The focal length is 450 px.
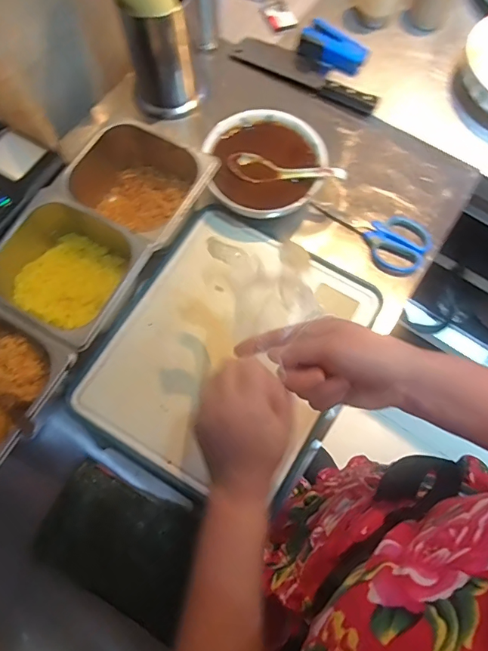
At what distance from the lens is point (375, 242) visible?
670mm

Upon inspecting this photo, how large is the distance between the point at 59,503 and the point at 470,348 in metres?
1.132

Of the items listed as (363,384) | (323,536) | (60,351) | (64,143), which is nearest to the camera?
(363,384)

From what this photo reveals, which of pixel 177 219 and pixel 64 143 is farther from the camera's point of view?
pixel 64 143

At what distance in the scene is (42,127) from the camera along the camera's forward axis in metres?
0.672

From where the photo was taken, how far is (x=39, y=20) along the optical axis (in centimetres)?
63.6

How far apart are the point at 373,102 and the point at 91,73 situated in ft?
1.544

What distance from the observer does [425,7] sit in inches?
32.07

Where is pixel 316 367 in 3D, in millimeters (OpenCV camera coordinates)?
(59, 34, 365)

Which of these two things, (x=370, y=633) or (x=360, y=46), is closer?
(x=370, y=633)

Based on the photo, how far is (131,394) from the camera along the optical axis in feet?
1.914

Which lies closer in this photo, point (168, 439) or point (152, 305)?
point (168, 439)

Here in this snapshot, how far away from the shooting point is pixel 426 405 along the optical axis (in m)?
0.354

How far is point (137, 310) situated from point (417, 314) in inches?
35.52

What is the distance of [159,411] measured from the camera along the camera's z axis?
577 mm

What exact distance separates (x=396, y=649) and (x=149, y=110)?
80.5 cm

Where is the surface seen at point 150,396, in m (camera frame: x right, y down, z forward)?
(-0.121, 0.093, 0.583)

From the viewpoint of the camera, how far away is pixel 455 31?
0.822 m

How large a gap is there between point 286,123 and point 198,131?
20.8 cm

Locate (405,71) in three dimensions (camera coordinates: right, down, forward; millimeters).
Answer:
(288, -455, 803)

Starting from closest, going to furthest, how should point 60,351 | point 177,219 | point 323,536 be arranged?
point 323,536, point 60,351, point 177,219

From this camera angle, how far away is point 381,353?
1.133ft

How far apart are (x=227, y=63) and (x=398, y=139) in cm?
32.3
